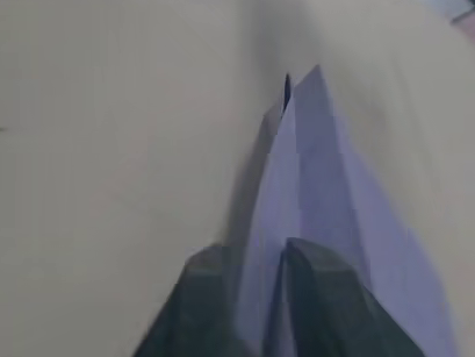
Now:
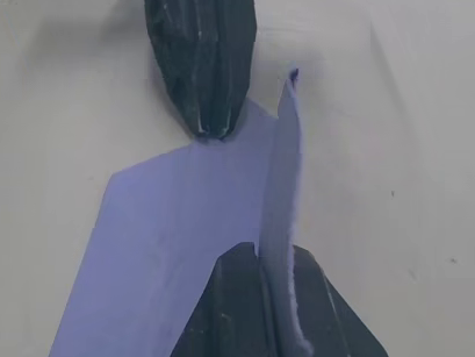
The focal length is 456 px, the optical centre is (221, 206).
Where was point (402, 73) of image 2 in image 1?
[366, 121]
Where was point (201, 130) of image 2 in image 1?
moved
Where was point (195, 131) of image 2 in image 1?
moved
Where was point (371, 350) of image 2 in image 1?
on the gripper
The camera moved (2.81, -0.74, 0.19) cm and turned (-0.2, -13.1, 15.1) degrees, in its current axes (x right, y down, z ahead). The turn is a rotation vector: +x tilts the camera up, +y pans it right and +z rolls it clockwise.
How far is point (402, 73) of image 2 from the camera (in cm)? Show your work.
Same point in image 1: (366, 121)
Lens distortion: small
With the camera's turn undone = (366, 121) rotated by (0.2, 13.1, -15.1) degrees = (459, 58)
Parallax in x = 459 - 402 = 57 px
Pixels from centre = 459 - 221 = 238 px
Depth = (focal length · move right - pixels from centre · move ahead) / parallax = (456 · 2.81 - 238 · 0.19) / 57 = (1281.36 - 45.22) / 57 = 1236.14 / 57 = 21.7 cm
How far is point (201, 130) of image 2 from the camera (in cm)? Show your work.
Same point in image 1: it moved, so can't triangulate
Depth ≈ 14.6 cm
